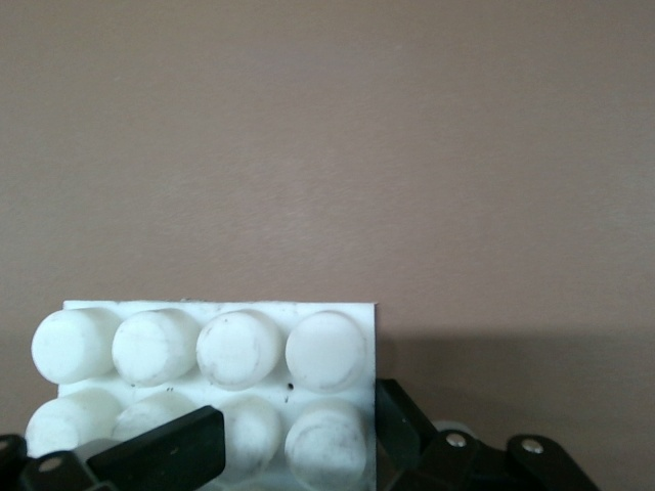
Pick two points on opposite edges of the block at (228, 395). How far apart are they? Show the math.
True size ≈ 12.4 cm
Edges: (58, 395), (374, 395)
Size in pixels = 374 − 58 = 316 px
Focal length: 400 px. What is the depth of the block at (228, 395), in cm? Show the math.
Distance = focal length × true size / size in pixels = 400 × 12.4 / 316 = 15.7 cm
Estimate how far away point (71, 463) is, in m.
0.10
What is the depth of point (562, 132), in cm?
15.6
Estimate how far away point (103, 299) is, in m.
0.17
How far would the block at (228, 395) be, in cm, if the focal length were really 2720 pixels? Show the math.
Distance = focal length × true size / size in pixels = 2720 × 12.4 / 316 = 106.7 cm
